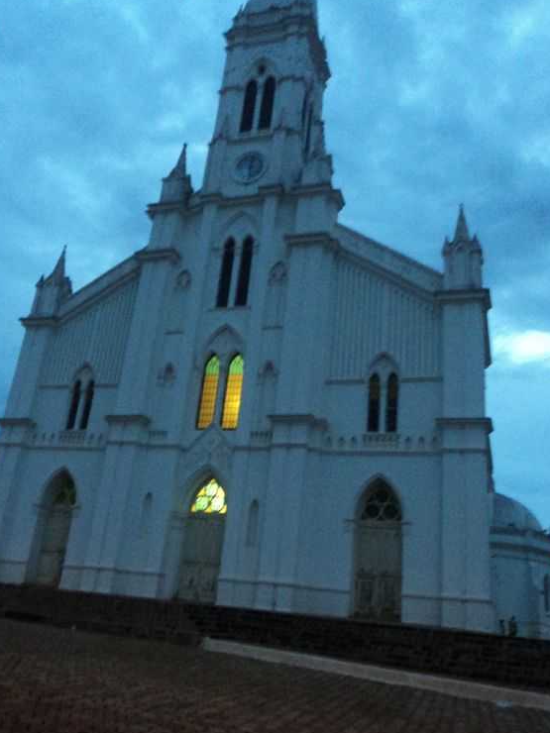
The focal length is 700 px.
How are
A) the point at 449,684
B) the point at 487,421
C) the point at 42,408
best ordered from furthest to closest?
the point at 42,408 > the point at 487,421 > the point at 449,684

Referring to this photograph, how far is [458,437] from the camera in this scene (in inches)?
911

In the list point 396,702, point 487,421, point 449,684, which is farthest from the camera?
point 487,421

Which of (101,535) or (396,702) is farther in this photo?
(101,535)

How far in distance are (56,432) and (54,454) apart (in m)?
0.95

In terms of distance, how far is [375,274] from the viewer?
1057 inches

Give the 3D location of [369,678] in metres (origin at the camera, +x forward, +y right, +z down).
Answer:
(13.94, 1.86, 6.16)

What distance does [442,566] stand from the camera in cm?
2207

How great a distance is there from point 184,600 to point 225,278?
1300 cm

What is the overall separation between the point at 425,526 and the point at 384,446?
3028 millimetres

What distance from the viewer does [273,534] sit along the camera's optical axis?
2384 centimetres

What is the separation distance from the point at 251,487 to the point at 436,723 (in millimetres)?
16091

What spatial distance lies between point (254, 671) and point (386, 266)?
17.1 metres

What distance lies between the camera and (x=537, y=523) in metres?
39.6

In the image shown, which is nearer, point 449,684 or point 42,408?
point 449,684

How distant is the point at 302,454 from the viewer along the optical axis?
2441 cm

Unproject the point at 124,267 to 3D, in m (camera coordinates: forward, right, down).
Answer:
(31.27, -6.79, -4.45)

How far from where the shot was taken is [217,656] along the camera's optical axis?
1522cm

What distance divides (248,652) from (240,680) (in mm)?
4810

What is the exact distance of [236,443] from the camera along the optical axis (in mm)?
25868

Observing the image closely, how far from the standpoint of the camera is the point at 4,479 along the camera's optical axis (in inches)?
1133

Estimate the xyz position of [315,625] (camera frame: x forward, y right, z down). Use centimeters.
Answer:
(1831, 105, 674)
